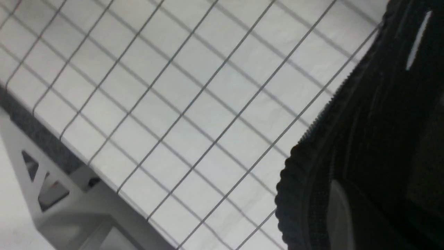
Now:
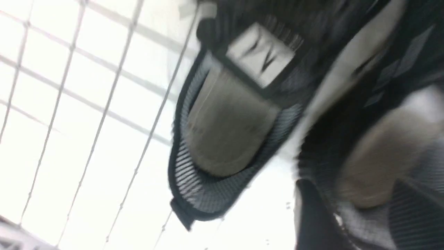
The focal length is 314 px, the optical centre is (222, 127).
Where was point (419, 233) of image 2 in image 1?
on the gripper
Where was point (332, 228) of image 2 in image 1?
on the gripper
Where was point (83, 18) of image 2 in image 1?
out of view
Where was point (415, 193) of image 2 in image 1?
on the gripper
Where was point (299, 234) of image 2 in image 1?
on the gripper
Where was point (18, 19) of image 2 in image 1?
out of view
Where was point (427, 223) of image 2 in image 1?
on the gripper
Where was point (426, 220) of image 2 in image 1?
on the gripper
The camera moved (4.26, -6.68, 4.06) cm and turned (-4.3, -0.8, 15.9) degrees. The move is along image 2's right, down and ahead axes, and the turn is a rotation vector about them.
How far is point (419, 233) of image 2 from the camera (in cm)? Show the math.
Same point in image 1: it moves with the camera, so can't triangulate
Depth ≈ 10.5 cm
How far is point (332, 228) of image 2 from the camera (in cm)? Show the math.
Same point in image 1: it moves with the camera, so can't triangulate
Depth ≈ 8.1 cm
